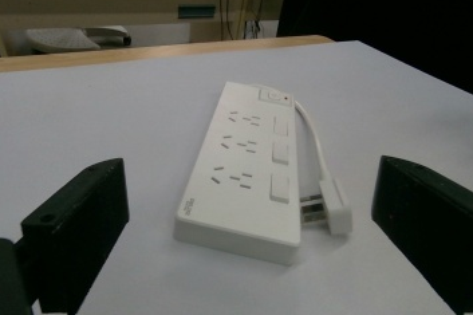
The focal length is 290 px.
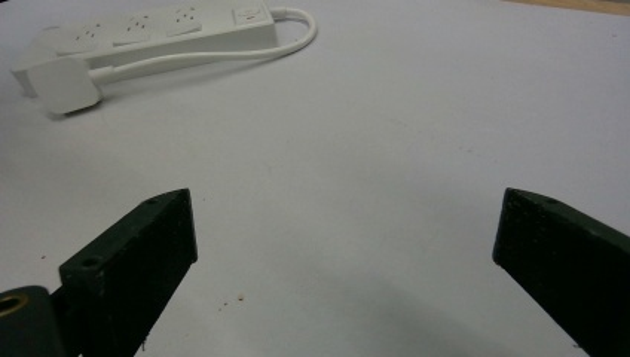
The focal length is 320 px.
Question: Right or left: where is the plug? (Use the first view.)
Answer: right

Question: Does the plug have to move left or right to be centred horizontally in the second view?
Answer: right

